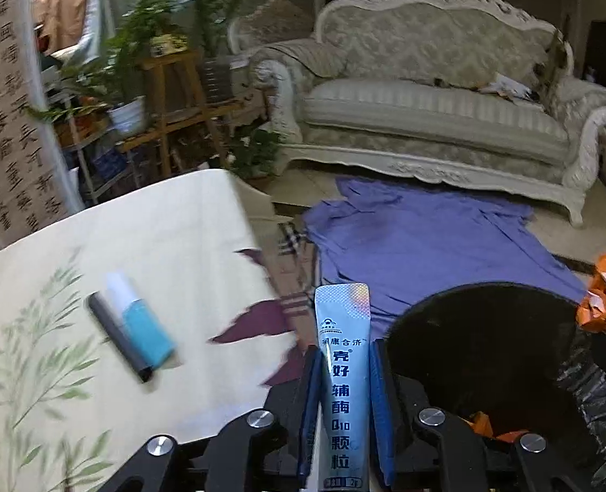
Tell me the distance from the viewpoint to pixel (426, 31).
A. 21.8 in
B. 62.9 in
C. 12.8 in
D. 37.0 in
B

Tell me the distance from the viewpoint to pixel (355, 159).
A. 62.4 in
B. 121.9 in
A

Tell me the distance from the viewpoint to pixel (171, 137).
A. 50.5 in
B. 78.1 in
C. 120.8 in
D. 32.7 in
A

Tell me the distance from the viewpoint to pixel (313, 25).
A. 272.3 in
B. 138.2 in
B

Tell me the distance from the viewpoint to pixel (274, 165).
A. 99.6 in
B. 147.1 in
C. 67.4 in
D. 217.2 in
C

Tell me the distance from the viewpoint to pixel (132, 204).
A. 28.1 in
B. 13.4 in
B

